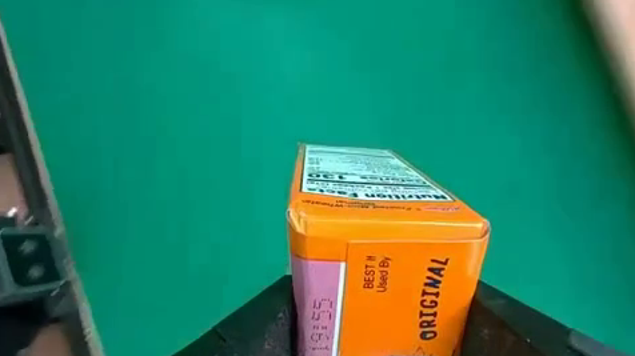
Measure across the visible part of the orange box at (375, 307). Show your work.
Physical size ~ 3.5 cm
Edges: (298, 305), (467, 311)
Size in the image = sqrt((467 - 298)**2 + (311 - 305)**2) = 169 px
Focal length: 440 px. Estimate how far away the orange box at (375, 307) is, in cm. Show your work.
Depth = focal length * physical size / size in the image = 440 * 3.5 / 169 = 9.1 cm
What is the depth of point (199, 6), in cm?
32.0
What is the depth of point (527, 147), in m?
0.29
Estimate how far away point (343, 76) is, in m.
0.30
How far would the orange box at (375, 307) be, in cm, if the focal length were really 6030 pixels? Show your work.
Depth = focal length * physical size / size in the image = 6030 * 3.5 / 169 = 124.9 cm
